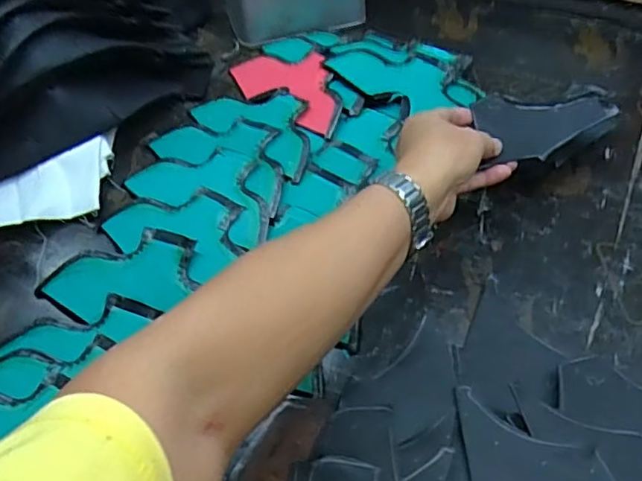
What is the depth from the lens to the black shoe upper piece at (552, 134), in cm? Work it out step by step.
Edge pixels: (476, 130), (619, 108)
True span parallel to the image plane ≈ 12.0 cm
Span in pixels = sqrt((619 - 476)^2 + (130 - 108)^2) = 145 px
Focal length ≈ 600 px
Depth = focal length * true span / span in pixels = 600 * 12.0 / 145 = 49.7 cm
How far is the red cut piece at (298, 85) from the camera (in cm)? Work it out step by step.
Edge pixels: (230, 68), (335, 121)
True span parallel to the image plane ≈ 12.2 cm
Span in pixels = sqrt((335 - 230)^2 + (121 - 68)^2) = 118 px
Depth = focal length * true span / span in pixels = 600 * 12.2 / 118 = 62.0 cm
